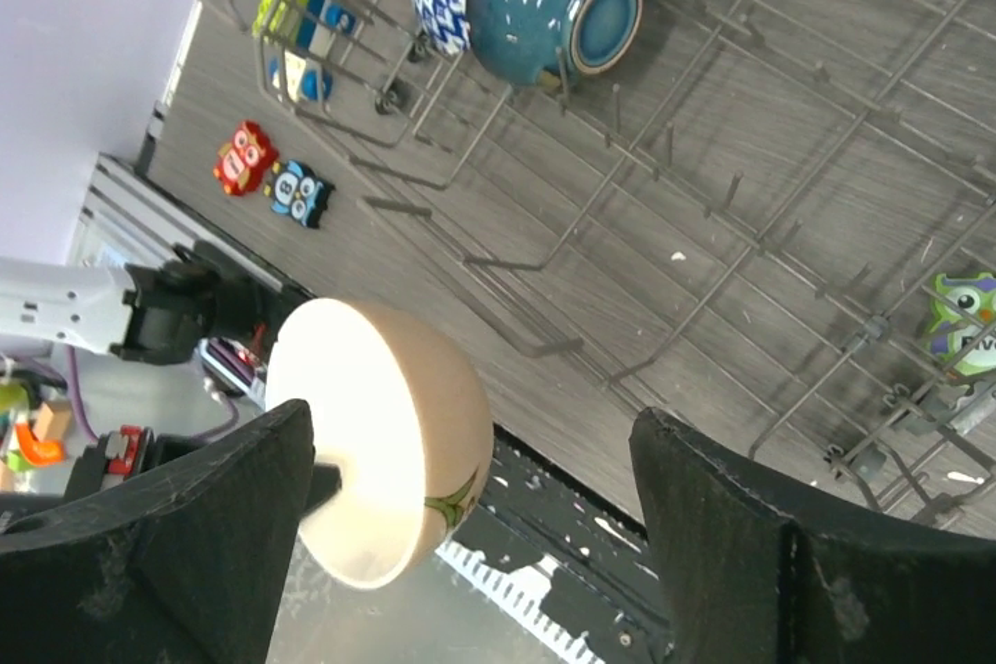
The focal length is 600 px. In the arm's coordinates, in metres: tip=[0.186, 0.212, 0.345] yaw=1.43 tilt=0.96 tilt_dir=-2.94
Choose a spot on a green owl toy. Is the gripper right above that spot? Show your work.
Green owl toy: at (984, 293)
Where the gripper would land: (670, 366)
Offset right in the image ≈ 0.184 m
Offset up in the image ≈ 0.047 m
Image right, in the arm's axes = (cos(yaw), sin(yaw)) = (cos(1.43), sin(1.43)) = (0.140, 0.990)
Image up, in the arm's axes = (-sin(yaw), cos(yaw)) = (-0.990, 0.140)
Move = offset right × image right + offset up × image up = 0.184 × (0.140, 0.990) + 0.047 × (-0.990, 0.140) = (-0.021, 0.189) m
Target = tip + move = (0.186, 0.212) + (-0.021, 0.189) = (0.165, 0.401) m
Distance to move = √((-0.021)² + 0.189²) = 0.190 m
Lined up (within 0.02 m)? 0.190 ≥ 0.02, so no
